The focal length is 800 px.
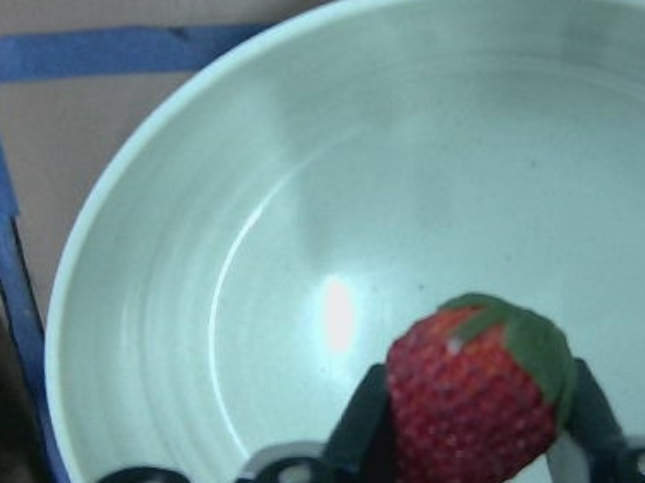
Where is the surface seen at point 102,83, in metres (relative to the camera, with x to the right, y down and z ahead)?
(-0.048, -0.035, 0.183)

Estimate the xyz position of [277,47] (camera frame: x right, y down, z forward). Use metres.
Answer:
(-0.009, -0.037, 0.154)

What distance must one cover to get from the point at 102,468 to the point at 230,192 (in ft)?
0.248

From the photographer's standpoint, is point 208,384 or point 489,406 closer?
point 489,406

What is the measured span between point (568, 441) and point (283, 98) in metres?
0.086

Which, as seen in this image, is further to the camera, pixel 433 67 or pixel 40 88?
pixel 40 88

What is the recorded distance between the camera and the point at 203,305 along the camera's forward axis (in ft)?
0.639

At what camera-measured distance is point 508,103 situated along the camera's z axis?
0.167 m

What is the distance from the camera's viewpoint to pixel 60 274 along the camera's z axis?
0.175m

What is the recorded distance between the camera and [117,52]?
7.07 inches

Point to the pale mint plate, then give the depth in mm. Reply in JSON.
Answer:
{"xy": [198, 146], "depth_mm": 169}

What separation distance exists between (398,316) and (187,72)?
0.075 meters

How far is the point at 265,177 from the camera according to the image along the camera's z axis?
178 mm

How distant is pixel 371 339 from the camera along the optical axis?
0.650 feet

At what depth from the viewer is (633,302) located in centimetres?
18.6

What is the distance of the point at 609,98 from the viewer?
0.162 metres

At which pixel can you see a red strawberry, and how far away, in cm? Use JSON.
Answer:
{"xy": [472, 405], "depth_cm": 13.0}

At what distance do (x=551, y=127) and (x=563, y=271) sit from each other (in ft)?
0.119

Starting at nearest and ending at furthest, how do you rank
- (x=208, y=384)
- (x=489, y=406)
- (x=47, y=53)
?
(x=489, y=406), (x=47, y=53), (x=208, y=384)
